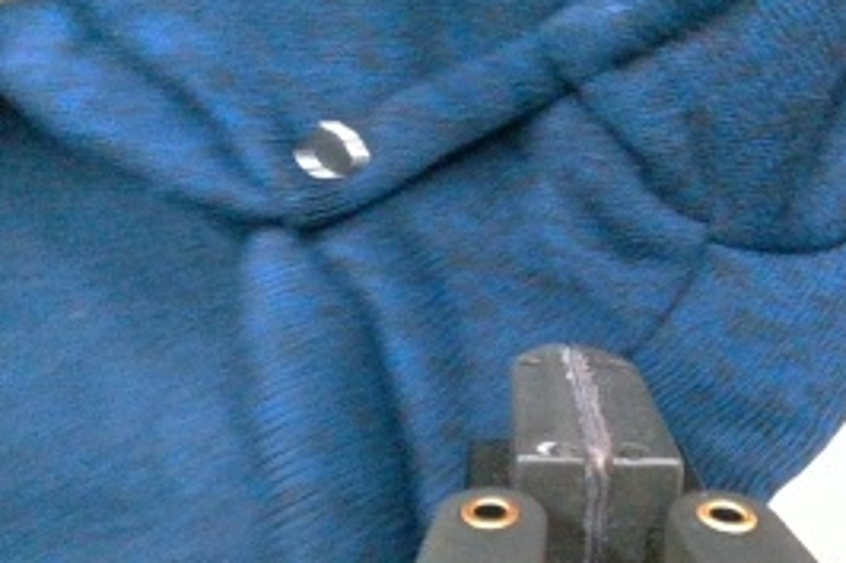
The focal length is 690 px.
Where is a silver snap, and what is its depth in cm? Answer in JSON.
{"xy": [332, 147], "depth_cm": 17.4}
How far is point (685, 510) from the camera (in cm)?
7.3
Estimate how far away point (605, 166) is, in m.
0.165
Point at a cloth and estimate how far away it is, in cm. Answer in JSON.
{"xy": [147, 364], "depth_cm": 16.6}
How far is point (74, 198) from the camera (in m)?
0.189
